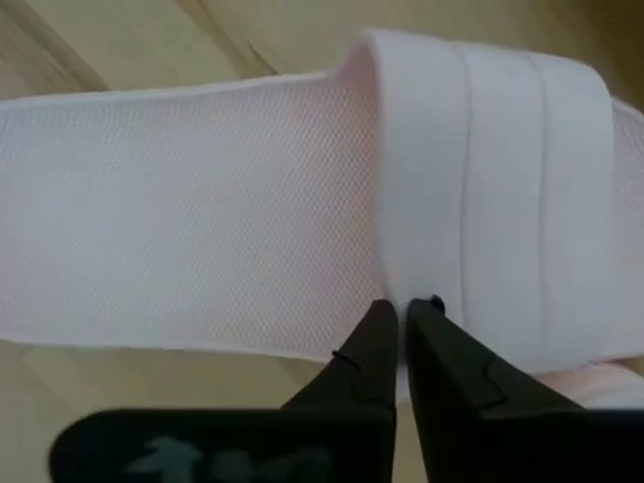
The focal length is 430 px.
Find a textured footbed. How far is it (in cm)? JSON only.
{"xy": [150, 216], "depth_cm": 13.2}
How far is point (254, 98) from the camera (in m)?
0.130
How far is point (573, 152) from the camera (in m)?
0.119
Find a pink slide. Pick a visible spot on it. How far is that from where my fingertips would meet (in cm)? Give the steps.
Where the fingertips would meet: pixel (399, 317), depth ≈ 10.9 cm
Pink slide: pixel (201, 216), depth ≈ 13.3 cm
Forward = object depth - fingertip depth = 13.3 - 10.9 = 2.4 cm
Right of the fingertips ≈ -5.9 cm
Down from the fingertips ≈ -2.7 cm
Distance = √(forward² + right² + down²) = √(2.4² + (-5.9)² + (-2.7)²) = 6.9 cm
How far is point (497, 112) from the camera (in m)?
0.110
